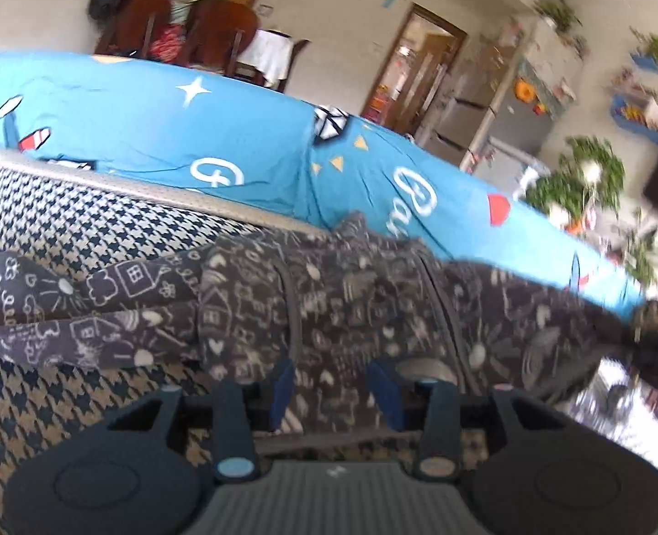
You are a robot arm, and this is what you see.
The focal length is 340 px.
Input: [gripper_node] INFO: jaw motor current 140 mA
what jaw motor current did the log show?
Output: 140 mA
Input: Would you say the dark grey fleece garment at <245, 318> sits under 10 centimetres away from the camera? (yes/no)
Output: no
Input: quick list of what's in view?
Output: A dark patterned garment on a sofa, blue printed fabric, a fridge, plants, wooden chairs, a doorway and the gripper.
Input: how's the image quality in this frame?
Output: soft and a bit blurry, daylight
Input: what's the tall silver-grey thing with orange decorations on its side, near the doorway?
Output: a fridge
